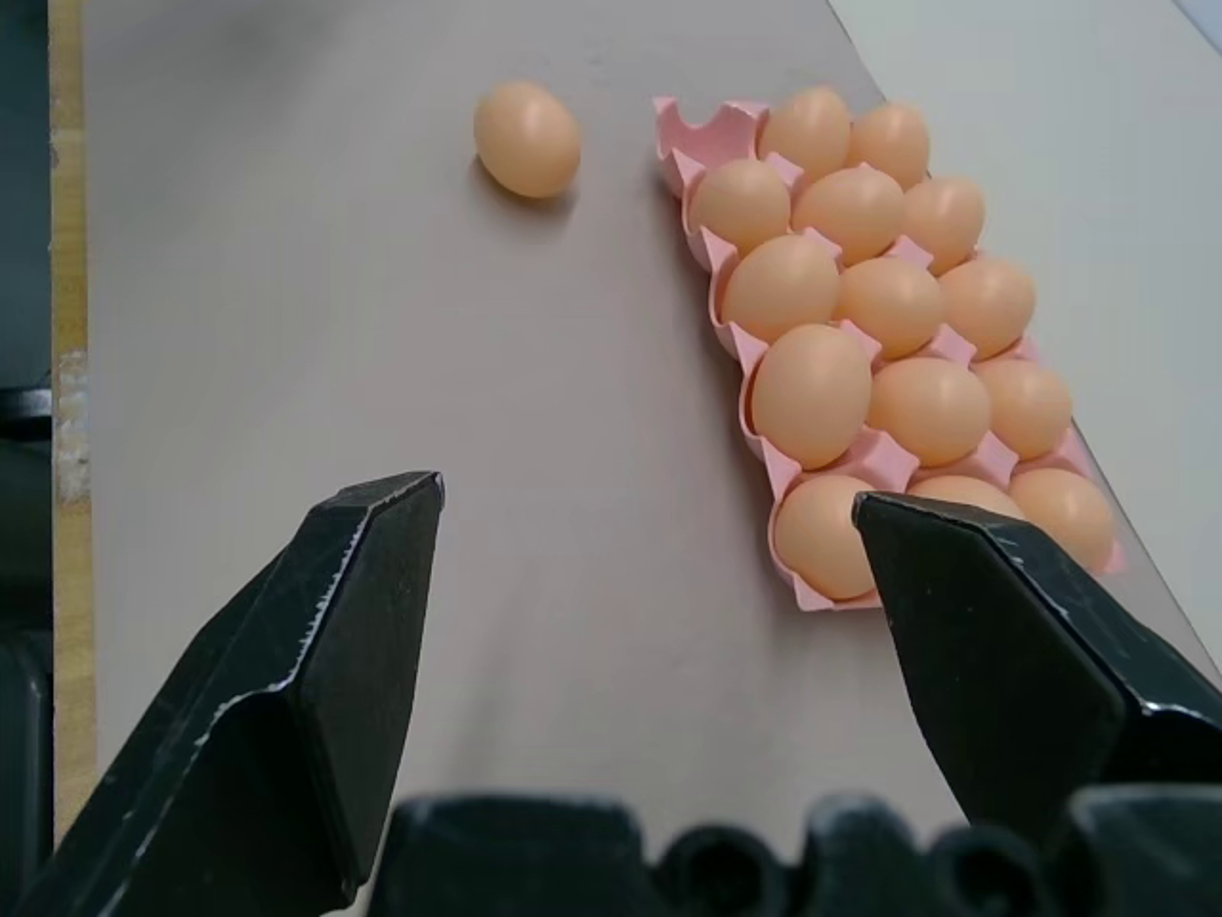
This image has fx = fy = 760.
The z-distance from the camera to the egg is 11 in.
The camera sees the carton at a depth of 13 in.
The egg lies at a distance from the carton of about 3 in.
